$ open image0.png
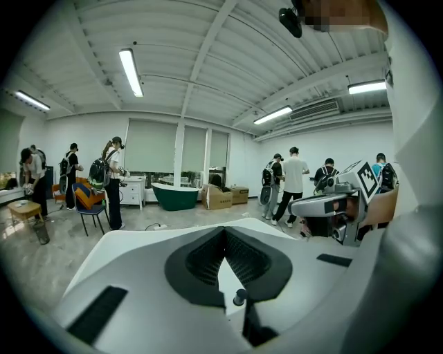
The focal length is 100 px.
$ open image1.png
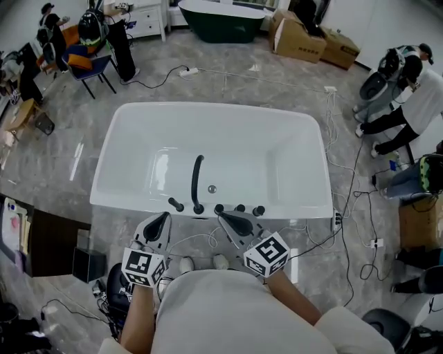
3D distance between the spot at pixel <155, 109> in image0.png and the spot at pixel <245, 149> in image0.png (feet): 10.6
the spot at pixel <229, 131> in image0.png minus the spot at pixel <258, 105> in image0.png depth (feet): 4.4
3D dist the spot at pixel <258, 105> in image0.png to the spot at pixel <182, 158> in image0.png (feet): 8.3
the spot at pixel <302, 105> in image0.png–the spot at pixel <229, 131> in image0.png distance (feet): 7.8
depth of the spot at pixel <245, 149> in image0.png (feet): 12.8
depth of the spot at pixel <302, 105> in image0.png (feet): 5.8
